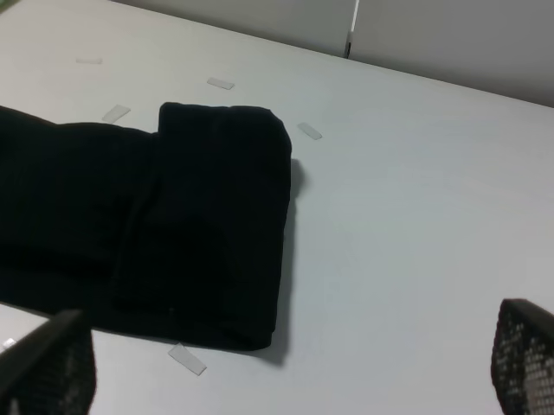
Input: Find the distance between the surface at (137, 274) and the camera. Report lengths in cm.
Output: 38.4 centimetres
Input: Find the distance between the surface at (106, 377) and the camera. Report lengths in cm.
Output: 35.0 centimetres
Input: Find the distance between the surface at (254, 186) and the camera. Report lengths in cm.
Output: 43.8 centimetres
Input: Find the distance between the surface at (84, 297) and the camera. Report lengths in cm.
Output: 38.6 centimetres
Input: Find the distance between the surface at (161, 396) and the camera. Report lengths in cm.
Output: 34.5 centimetres
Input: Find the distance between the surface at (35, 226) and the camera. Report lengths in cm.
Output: 39.9 centimetres
